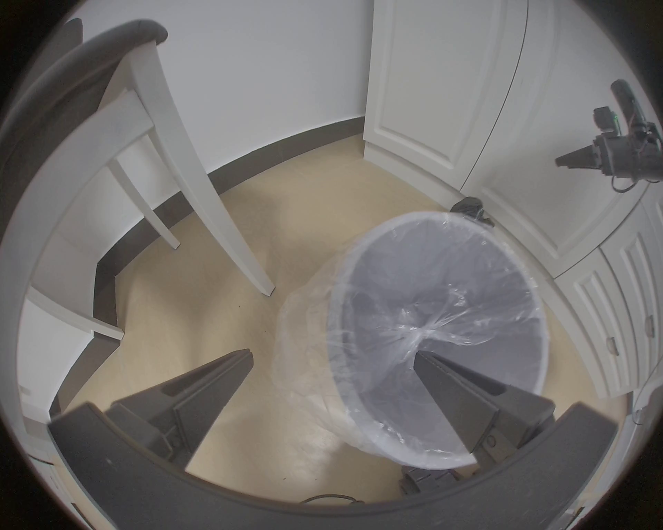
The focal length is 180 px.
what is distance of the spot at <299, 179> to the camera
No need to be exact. I'd estimate 23 inches.
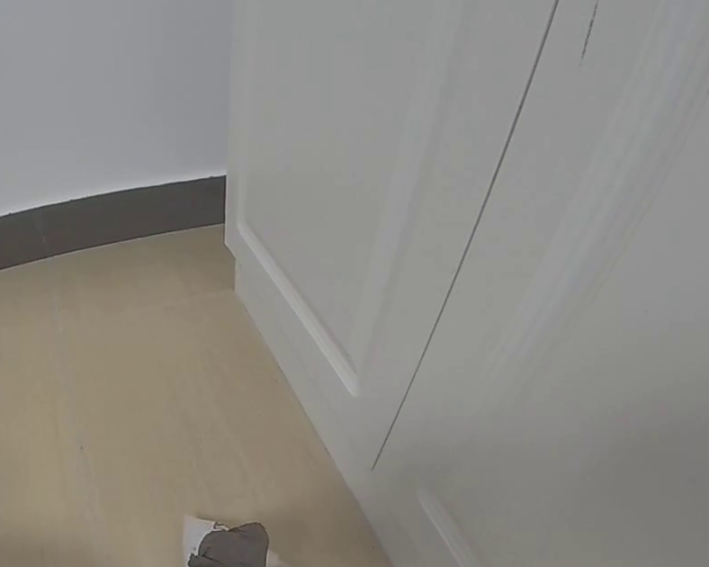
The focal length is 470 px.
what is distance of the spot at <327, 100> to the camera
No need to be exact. I'd estimate 14 inches.
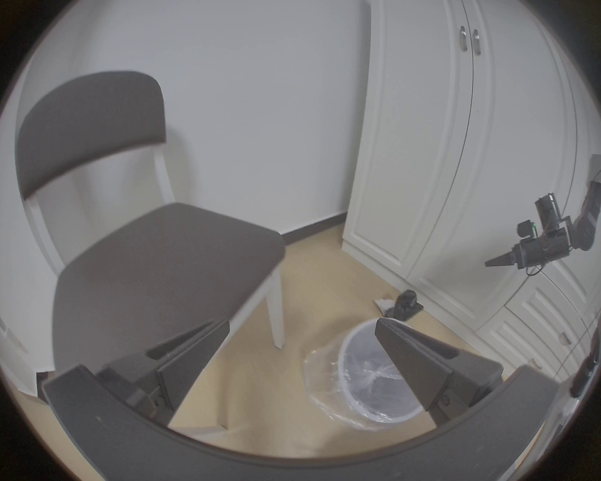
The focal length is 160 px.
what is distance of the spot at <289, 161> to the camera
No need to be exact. I'd estimate 27 inches.
